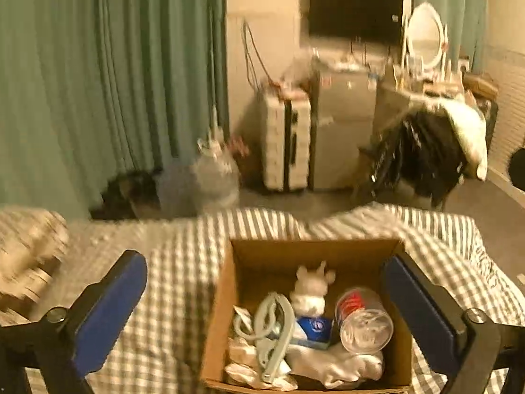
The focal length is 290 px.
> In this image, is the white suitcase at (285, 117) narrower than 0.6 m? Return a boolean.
true
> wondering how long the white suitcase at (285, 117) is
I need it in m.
~0.641 m
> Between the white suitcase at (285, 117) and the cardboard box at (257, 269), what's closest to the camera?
the cardboard box
